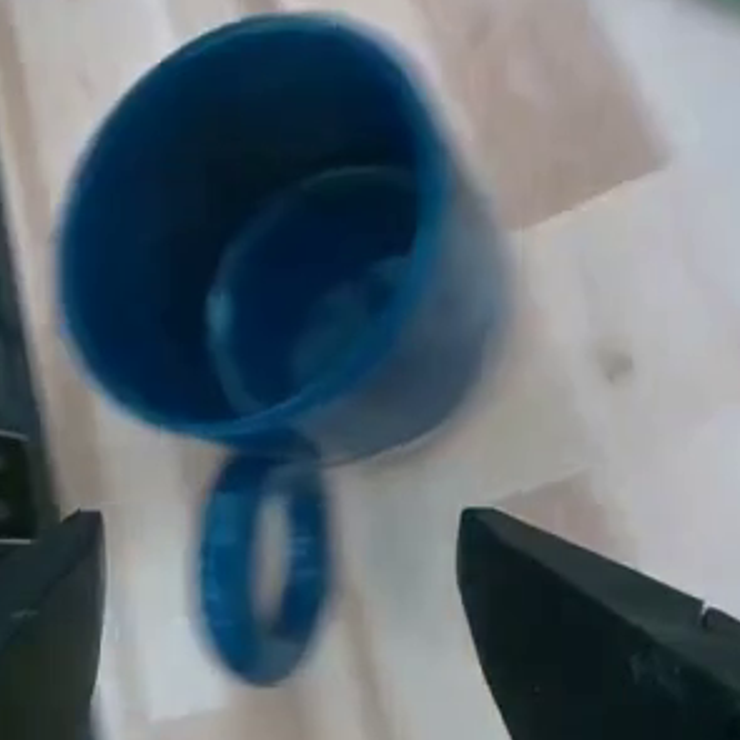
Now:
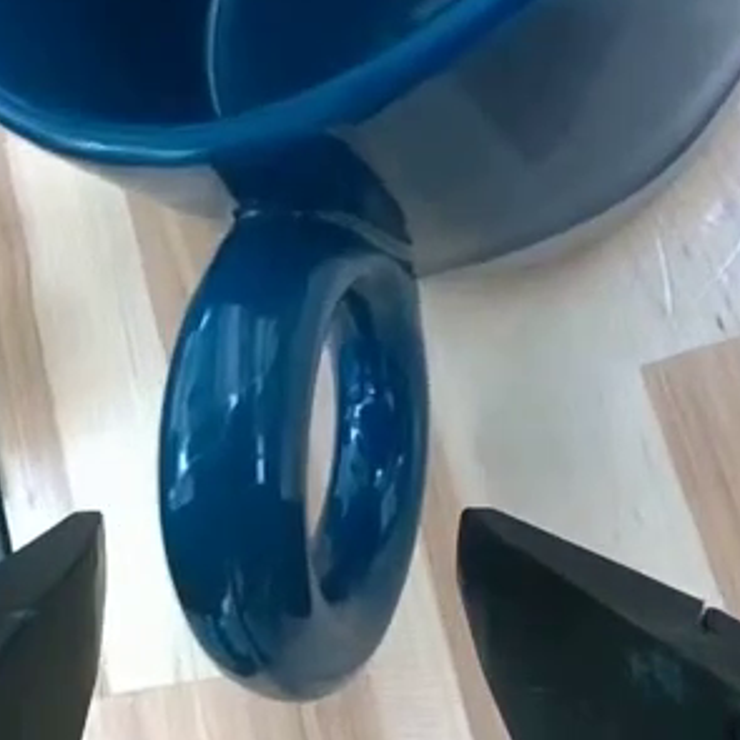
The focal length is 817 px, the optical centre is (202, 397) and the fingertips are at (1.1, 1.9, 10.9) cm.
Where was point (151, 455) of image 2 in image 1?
[182, 576]
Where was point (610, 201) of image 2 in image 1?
[428, 427]
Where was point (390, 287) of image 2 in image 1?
[304, 475]
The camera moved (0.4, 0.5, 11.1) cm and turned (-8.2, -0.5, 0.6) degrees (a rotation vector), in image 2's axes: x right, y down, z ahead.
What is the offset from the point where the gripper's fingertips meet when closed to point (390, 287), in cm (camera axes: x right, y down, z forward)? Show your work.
Same point in image 1: (304, 475)
Lens distortion: small
Without the rotation = (304, 475) rotated by (8.2, 0.5, -0.6) degrees = (311, 357)
Parallax in x = 311 - 390 = -79 px
Pixels from centre = 311 - 202 = 109 px
Depth = (focal length * move right - pixels from centre * move ahead) / parallax = (817 * 0.4 - 109 * 11.1) / (-79) = (326.8 - 1209.9) / (-79) = -883.1 / (-79) = 11.2 cm
Right of the camera = (x - centre x) * depth / focal length = (390 - 202) * 11.2 / 817 = 2.6 cm
Down from the camera = (y - centre y) * depth / focal length = (287 - 397) * 11.2 / 817 = -1.5 cm
From the fingertips = (right, down, depth) - fingertips = (2.6, -1.5, 11.2) - (1.1, 1.9, 10.9) = (1.5, -3.4, 0.3) cm
Is that point where the fingertips would close? no
